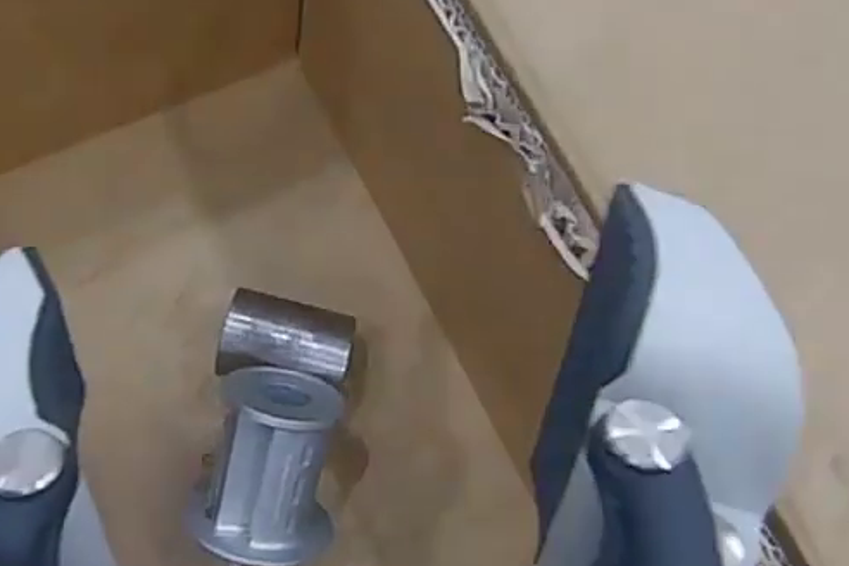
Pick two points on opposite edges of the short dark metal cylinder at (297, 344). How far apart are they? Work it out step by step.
Actual size ≈ 5.1 cm
Endpoints: (222, 329), (355, 356)
Size in the image = √((355 − 222)² + (356 − 329)²) = 136 px
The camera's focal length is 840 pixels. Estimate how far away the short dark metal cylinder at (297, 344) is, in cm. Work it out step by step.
Depth = focal length × actual size / size in the image = 840 × 5.1 / 136 = 31.5 cm
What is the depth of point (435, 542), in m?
0.338
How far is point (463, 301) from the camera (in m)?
0.327
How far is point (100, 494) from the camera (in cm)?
33.2
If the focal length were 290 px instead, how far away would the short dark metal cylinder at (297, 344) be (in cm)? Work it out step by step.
Depth = focal length × actual size / size in the image = 290 × 5.1 / 136 = 10.9 cm
